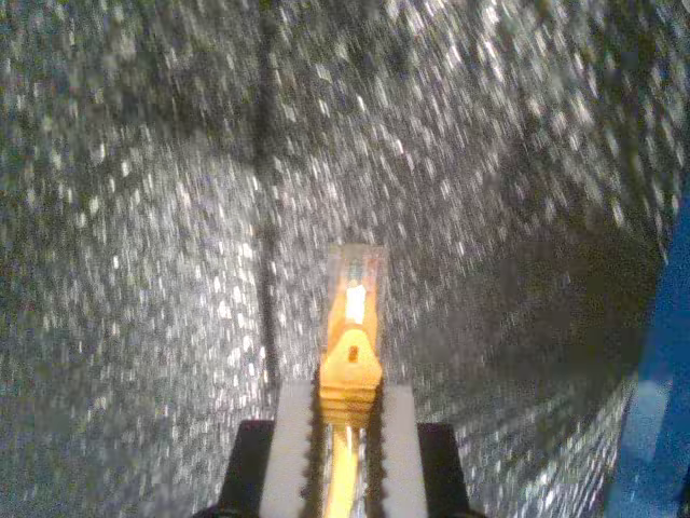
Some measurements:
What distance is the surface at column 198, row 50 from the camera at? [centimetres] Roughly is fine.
Its depth is about 21 cm.
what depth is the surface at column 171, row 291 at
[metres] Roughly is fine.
The depth is 0.25 m.
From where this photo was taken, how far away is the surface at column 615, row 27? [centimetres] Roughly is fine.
Approximately 23 cm.
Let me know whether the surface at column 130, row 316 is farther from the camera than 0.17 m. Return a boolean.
true
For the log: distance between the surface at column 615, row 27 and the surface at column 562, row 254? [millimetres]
96 mm or so.
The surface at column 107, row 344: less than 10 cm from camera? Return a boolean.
false
